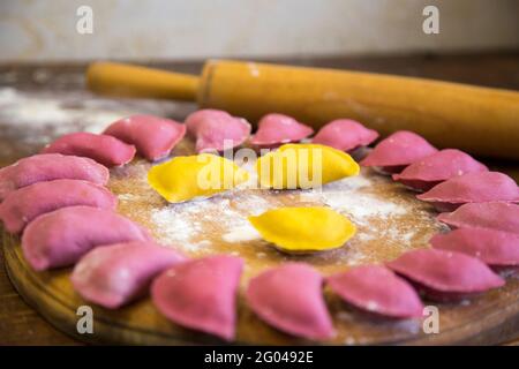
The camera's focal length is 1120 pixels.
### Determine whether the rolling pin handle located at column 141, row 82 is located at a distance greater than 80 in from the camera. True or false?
false

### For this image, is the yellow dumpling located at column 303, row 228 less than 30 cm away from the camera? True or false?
false

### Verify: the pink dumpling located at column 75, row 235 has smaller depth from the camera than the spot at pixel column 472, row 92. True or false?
true

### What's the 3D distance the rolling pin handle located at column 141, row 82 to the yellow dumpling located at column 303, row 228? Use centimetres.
38.0

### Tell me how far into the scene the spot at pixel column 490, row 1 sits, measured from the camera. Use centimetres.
138.5

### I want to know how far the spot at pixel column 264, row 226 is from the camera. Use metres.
0.702

